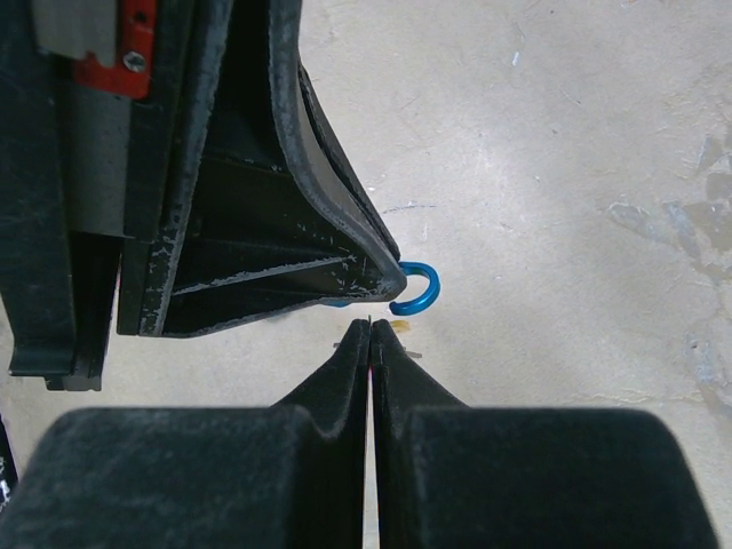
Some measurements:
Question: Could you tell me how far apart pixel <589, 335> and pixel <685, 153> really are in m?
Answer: 0.112 m

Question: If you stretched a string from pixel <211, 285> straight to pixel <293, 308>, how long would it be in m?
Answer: 0.035 m

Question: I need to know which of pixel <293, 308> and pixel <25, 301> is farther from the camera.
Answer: Pixel <293, 308>

